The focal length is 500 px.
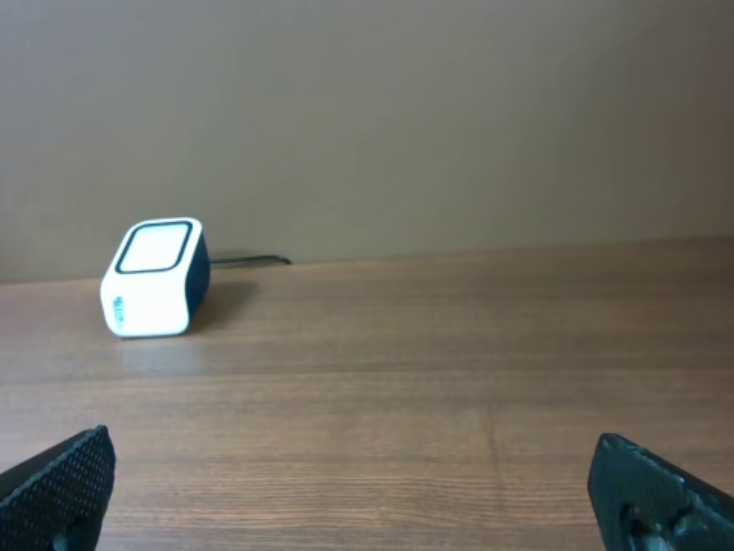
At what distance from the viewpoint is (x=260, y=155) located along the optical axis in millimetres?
580

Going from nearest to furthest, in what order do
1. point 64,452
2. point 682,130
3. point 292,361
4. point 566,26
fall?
point 64,452 → point 292,361 → point 566,26 → point 682,130

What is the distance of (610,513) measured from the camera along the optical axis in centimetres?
8.9

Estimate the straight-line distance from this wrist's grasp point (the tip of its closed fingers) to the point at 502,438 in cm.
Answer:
27.9

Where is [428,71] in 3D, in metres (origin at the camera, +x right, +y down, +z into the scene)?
(0.066, -0.218, 0.530)

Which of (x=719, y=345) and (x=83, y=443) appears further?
(x=719, y=345)

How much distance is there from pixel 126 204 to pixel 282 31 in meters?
0.288

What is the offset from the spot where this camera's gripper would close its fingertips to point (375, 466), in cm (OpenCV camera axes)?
(0.9, 9.3, 23.7)

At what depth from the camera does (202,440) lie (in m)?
0.366

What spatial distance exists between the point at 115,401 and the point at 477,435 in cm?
29.8

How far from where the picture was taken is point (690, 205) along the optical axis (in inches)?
23.26

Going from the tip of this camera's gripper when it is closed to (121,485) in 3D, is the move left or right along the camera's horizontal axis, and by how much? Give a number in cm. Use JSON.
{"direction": "left", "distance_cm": 16.4}

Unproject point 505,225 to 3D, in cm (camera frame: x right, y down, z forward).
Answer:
(16.8, -6.1, 61.1)

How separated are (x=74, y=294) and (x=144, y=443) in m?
0.339

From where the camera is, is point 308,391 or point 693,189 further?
point 693,189

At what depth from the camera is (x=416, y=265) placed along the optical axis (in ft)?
1.994

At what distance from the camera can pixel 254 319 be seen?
52.2 centimetres

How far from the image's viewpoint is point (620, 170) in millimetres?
574

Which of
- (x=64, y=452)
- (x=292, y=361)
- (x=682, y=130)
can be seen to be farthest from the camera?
(x=682, y=130)

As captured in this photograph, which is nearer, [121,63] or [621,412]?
[621,412]

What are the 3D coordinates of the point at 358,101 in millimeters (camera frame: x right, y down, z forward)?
(-10, -192, 548)

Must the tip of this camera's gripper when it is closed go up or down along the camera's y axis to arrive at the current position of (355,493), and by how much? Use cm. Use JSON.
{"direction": "down", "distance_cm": 10.3}

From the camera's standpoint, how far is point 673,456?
321mm

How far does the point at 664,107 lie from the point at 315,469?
51.6 centimetres

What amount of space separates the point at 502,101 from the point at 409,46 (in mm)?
117

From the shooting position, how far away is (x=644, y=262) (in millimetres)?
568

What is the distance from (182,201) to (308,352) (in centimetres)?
28.4
